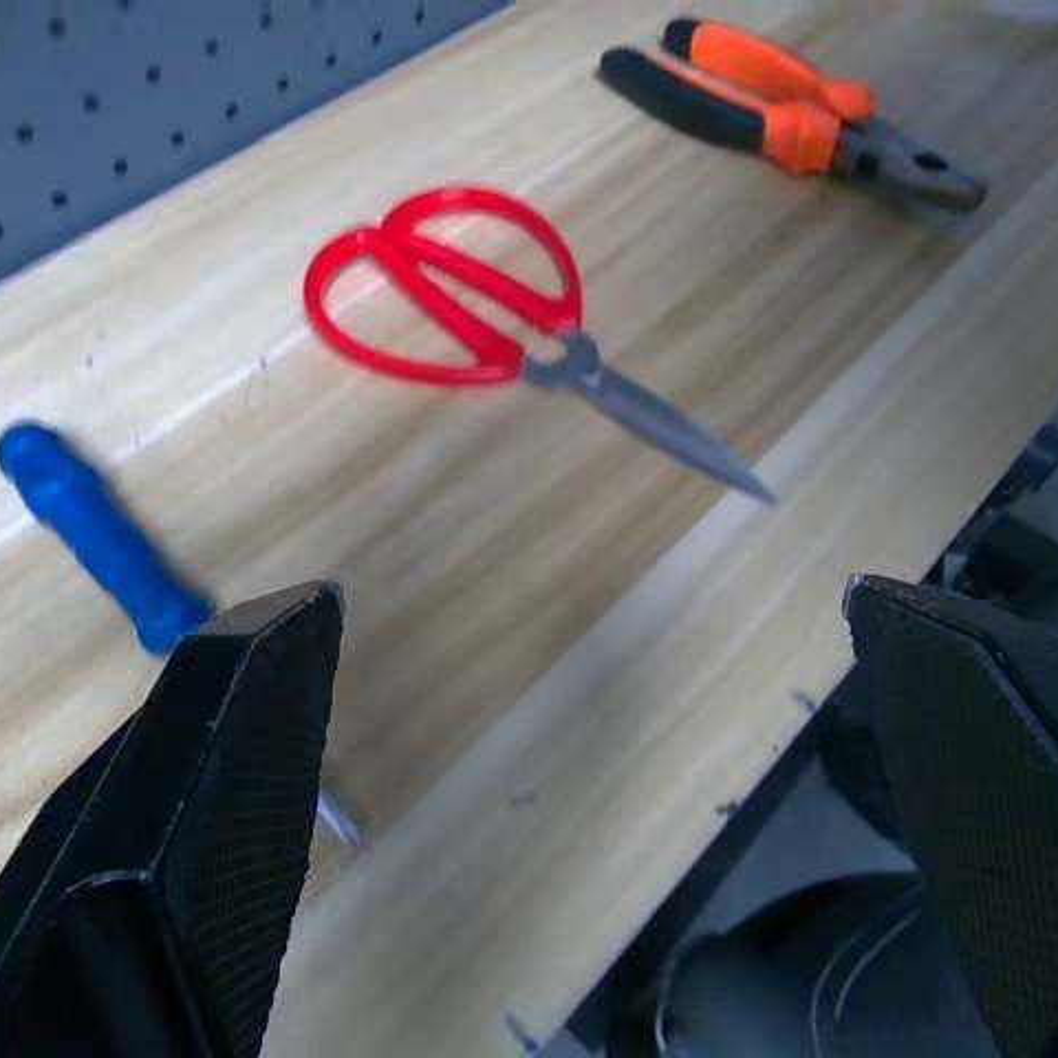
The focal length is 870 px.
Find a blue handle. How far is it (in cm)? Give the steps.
Pixel: (62, 490)
Edge pixels: (75, 553), (123, 511)
Size in pixels = √((123 - 75)² + (553 - 511)²) = 64 px
Physical size ≈ 1.6 cm
Depth = focal length · physical size / size in pixels = 870 · 1.6 / 64 = 21.8 cm
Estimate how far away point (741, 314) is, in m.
0.281
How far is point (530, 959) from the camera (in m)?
0.185
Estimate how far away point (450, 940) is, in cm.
18.7
